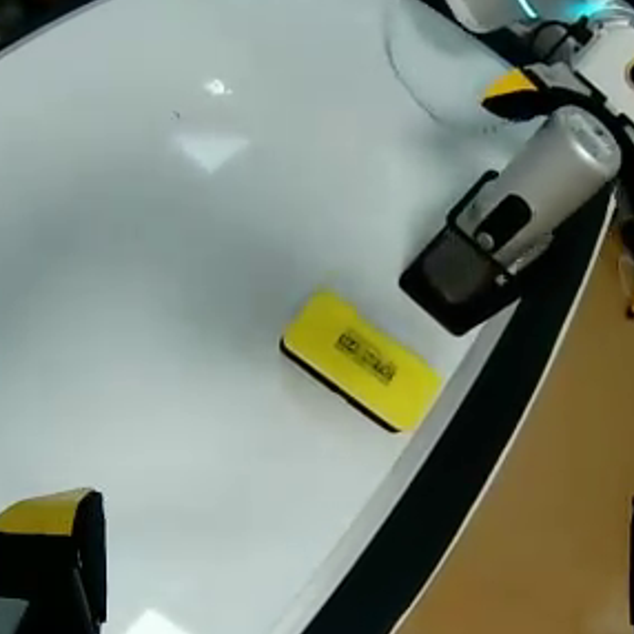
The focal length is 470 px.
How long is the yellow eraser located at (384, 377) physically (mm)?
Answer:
Looks like 110 mm.
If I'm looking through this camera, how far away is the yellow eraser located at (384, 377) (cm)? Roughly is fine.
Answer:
32 cm or so.
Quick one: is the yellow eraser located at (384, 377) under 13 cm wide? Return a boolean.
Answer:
true
